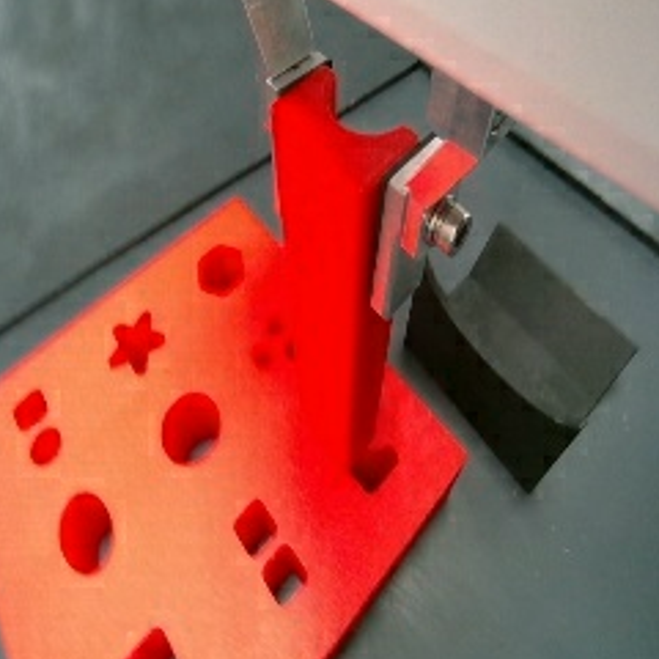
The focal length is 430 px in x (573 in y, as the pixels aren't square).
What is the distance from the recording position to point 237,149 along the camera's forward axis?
422 millimetres

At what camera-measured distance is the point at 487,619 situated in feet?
0.851

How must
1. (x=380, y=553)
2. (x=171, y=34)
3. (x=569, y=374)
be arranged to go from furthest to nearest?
1. (x=171, y=34)
2. (x=569, y=374)
3. (x=380, y=553)

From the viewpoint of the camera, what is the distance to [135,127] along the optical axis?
37.8 cm

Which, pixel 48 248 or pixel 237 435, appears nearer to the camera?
pixel 237 435

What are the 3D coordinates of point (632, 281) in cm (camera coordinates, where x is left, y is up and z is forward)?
(-26.1, 3.1, 37.5)

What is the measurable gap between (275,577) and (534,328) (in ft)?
0.782

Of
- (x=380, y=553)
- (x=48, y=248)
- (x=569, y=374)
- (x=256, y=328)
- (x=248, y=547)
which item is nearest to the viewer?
(x=380, y=553)

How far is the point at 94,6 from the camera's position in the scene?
35.5 cm

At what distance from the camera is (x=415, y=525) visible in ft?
0.771

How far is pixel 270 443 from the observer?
255 mm

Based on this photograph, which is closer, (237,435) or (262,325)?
(237,435)

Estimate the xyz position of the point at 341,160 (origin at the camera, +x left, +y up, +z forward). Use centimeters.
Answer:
(-0.3, 3.4, 11.6)

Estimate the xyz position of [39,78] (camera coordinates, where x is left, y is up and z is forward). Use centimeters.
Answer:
(23.8, 15.5, 34.1)

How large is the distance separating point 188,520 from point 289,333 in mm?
108

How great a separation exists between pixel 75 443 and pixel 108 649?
9.3cm

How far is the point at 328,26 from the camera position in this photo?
1.485 feet

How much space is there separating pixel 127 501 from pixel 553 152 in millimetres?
439

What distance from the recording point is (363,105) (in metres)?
0.485

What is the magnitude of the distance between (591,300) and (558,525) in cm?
15.8

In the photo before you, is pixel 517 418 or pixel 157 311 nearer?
pixel 517 418

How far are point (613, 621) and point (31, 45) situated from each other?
51.6 centimetres

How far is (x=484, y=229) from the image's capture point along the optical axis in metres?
0.403
